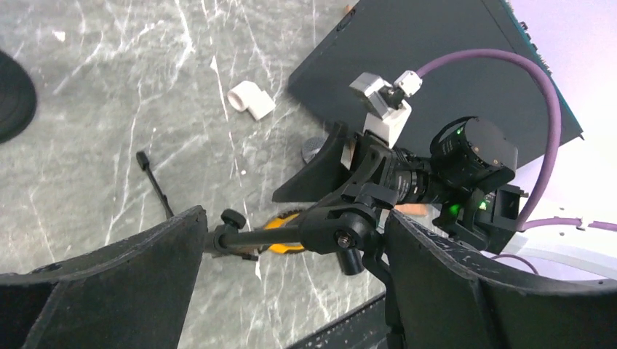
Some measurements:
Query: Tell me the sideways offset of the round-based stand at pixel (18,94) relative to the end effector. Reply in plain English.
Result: Estimate: 0.276 m to the left.
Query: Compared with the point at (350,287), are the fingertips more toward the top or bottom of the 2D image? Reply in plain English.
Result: The fingertips are nearer the top of the 2D image than the point at (350,287).
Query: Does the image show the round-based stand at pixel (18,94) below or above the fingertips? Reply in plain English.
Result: In the image, the round-based stand at pixel (18,94) is above the fingertips.
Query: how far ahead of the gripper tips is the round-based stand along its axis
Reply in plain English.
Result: Still 0.168 m.
